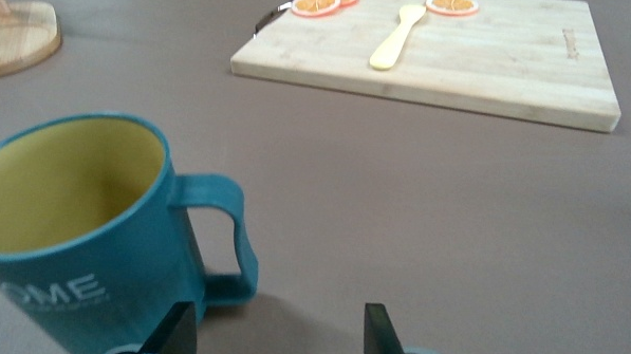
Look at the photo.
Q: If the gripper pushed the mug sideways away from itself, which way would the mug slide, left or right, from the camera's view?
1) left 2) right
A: 1
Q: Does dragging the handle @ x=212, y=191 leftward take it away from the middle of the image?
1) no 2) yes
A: 2
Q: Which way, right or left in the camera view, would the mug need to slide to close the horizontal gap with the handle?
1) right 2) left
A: 1
